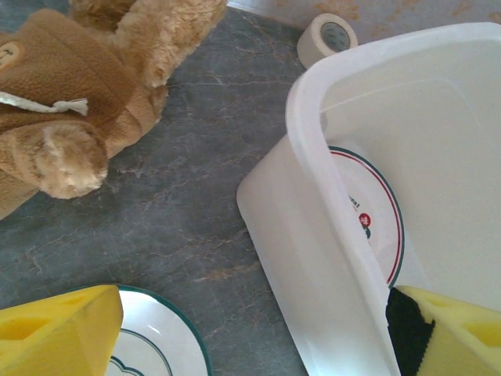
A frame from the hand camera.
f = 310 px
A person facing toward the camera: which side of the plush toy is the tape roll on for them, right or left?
Left
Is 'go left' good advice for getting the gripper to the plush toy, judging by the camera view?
Yes
